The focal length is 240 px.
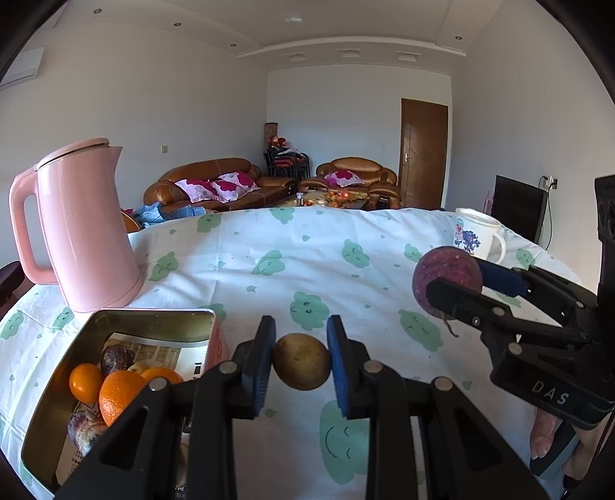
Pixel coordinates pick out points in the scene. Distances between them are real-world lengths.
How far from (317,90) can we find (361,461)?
4.784m

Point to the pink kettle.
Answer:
(85, 227)

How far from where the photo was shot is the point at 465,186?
2724 mm

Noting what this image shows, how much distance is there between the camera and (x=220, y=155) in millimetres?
3139

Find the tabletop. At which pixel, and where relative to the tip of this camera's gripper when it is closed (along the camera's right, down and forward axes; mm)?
(308, 246), offset (12, -63, 267)

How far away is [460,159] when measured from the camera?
2839 millimetres

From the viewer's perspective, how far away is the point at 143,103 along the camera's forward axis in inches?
67.32

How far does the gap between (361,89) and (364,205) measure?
281.3 cm

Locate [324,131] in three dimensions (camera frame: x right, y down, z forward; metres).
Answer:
(0.441, -2.421, 3.835)

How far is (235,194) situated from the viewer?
253.0 centimetres

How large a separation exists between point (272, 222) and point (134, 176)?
2490 mm

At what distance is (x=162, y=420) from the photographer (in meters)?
0.049

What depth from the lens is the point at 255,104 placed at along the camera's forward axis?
3583mm

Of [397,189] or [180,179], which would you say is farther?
[397,189]

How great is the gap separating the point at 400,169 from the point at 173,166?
363.1 cm

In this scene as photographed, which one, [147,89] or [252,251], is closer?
[252,251]

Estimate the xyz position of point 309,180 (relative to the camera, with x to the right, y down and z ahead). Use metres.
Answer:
(0.137, -1.265, 3.446)

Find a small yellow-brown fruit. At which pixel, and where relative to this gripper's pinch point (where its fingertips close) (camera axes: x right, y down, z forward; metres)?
(302, 362), offset (0.001, 0.007, -0.037)

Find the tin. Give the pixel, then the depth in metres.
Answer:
(162, 317), 0.191 metres

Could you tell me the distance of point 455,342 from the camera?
205 mm

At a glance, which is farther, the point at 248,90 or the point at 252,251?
the point at 248,90
